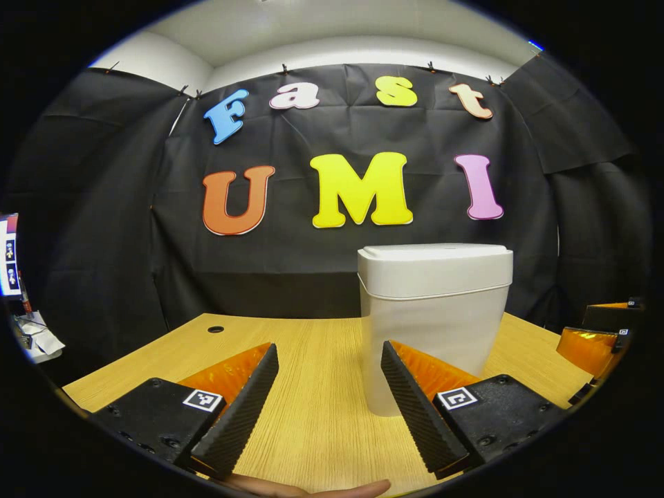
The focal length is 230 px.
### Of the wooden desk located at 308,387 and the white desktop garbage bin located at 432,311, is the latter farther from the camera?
Nope

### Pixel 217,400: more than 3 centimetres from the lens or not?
Yep

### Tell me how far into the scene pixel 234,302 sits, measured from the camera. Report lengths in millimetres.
The camera is 715 millimetres from pixel 234,302.

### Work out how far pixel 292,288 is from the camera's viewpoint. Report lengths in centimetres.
70.4 centimetres from the camera.

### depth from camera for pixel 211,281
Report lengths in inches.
It's about 27.7 inches away.

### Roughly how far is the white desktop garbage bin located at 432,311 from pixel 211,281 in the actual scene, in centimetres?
Estimated: 73.8 centimetres.

